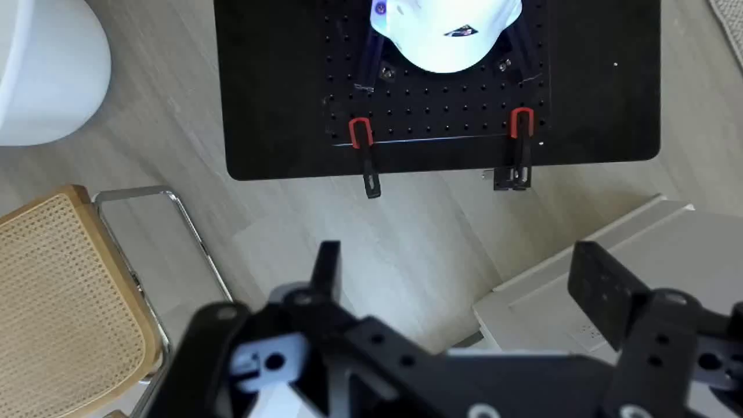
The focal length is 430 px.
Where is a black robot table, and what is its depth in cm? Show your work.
Position in the image: (272, 115)
Edges: (221, 98), (660, 98)
Size in pixels = 660 − 221 = 439 px
Physical size ≈ 60.4 cm
Distance = focal length × physical size / size in pixels = 430 × 60.4 / 439 = 59.2 cm
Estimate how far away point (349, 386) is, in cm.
9.8
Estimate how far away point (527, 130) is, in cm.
56.8
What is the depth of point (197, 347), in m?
0.10
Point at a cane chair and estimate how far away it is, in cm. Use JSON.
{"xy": [64, 313], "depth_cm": 95.7}
